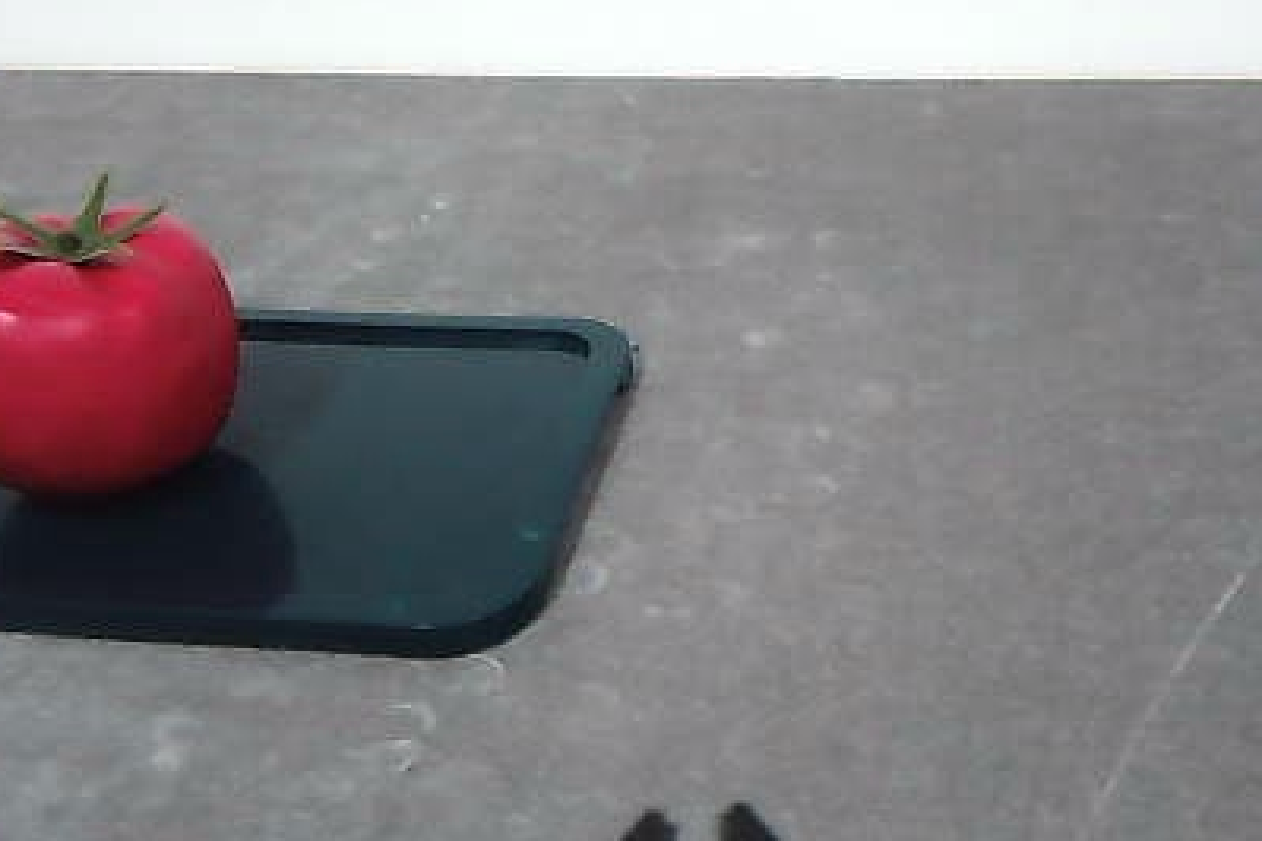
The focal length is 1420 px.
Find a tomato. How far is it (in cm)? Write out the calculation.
Location: (71, 343)
Edge pixels: (37, 220), (111, 491)
Apparent size = √((111 - 37)² + (491 - 220)²) = 281 px
True size ≈ 7.2 cm
Depth = focal length · true size / apparent size = 1420 · 7.2 / 281 = 36.4 cm
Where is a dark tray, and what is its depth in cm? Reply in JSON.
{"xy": [387, 501], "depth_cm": 38.3}
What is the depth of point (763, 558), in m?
0.363
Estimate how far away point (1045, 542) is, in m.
0.364
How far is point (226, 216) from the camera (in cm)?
56.8
